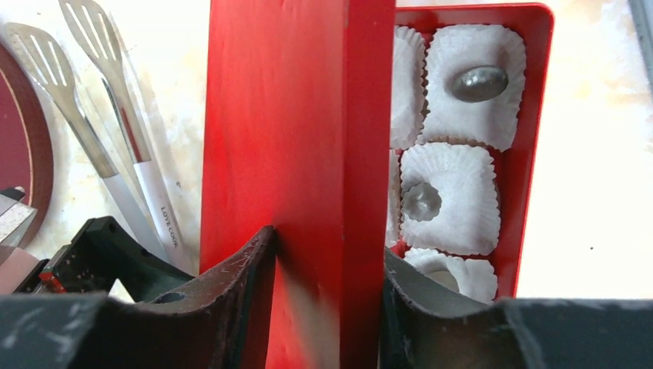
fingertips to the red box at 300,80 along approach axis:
1.1 centimeters.
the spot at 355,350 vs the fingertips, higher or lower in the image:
Lower.
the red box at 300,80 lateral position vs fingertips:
Left: 0.4 centimeters.
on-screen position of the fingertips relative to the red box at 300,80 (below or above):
Below.
